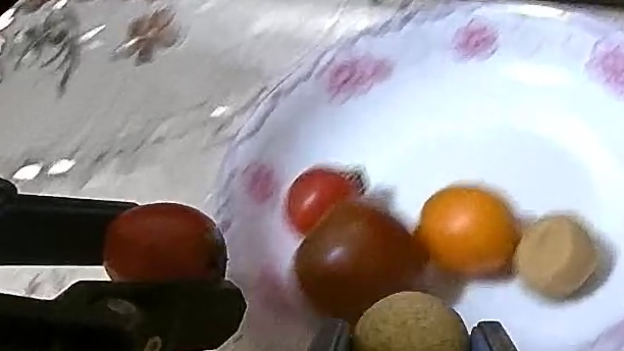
<question>If a robot misplaced the orange fruit at pixel (466, 230) onto the small red tomato at pixel (320, 197)'s location, which direction in the image fixes it, left or right? Return JSON.</question>
<answer>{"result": "right"}</answer>
<question>Which way must the camera pan, right or left, for the white floral bowl at pixel (576, 92) to arrive at the middle of the frame? Return JSON.</question>
<answer>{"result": "right"}</answer>
<question>After the wrist spins the camera half a turn around its viewing axis, where would the dark red tomato at pixel (357, 258) be relative to the orange fruit at pixel (466, 230): right or left? Return JSON.</question>
<answer>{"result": "right"}</answer>
<question>If you index the photo as a matrix with rows counted from the top, does the small red tomato at pixel (320, 197) sit in a later row than the round tan fruit at pixel (410, 347)? Return JSON.</question>
<answer>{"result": "no"}</answer>
